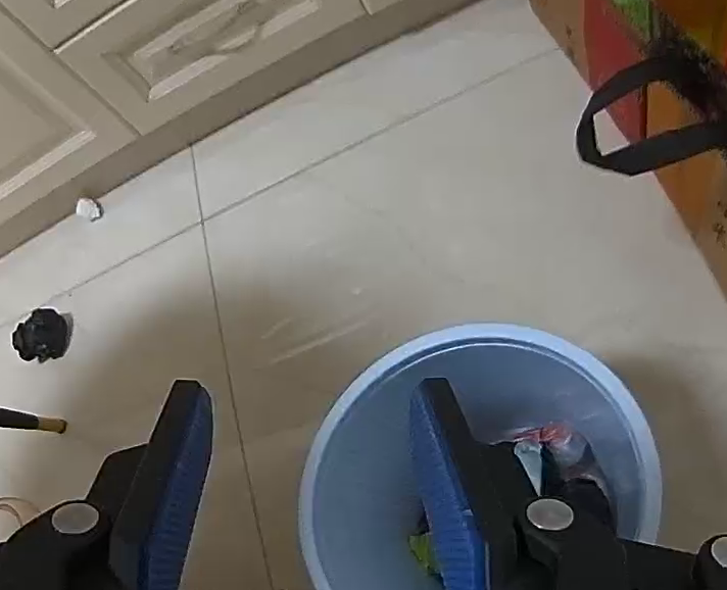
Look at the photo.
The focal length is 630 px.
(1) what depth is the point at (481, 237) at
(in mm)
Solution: Around 785mm.
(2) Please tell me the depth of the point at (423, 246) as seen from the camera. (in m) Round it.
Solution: Around 0.81m.
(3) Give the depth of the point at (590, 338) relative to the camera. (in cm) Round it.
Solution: Around 69cm.
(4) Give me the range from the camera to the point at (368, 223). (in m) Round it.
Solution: Around 0.85m.
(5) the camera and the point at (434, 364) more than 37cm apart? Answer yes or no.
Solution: Yes.
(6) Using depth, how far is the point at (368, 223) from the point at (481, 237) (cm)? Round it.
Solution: Around 16cm.
